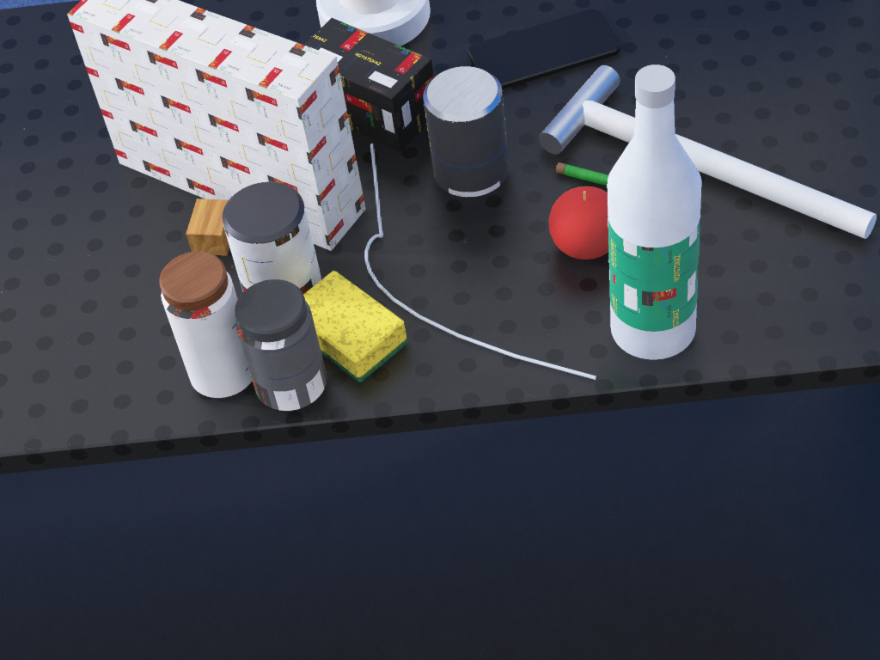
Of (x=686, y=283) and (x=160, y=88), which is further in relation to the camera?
(x=160, y=88)

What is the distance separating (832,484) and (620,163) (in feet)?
3.14

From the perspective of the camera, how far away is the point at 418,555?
214.3 centimetres

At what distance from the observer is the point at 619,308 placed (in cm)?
143.8

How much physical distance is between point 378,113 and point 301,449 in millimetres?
747

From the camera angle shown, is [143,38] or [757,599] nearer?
[143,38]

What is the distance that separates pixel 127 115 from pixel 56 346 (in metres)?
0.24

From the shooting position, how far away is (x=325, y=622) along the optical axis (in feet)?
6.87

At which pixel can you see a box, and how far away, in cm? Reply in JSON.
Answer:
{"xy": [221, 106], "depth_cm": 150.4}

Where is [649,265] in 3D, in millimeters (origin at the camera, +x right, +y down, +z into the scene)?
(173, -53, 1370)

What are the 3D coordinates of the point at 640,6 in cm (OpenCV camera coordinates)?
(21.3, -34.3, 176.1)

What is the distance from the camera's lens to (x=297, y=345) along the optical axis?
1.40 m

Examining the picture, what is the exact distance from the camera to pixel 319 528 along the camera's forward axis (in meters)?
2.18

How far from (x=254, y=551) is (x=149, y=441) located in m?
0.73

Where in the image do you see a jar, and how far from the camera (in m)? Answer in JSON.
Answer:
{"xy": [280, 345], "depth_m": 1.396}

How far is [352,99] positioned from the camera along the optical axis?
5.393ft

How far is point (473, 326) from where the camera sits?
151.1 centimetres

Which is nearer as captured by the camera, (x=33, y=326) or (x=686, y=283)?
(x=686, y=283)

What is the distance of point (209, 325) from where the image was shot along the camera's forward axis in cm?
140.3
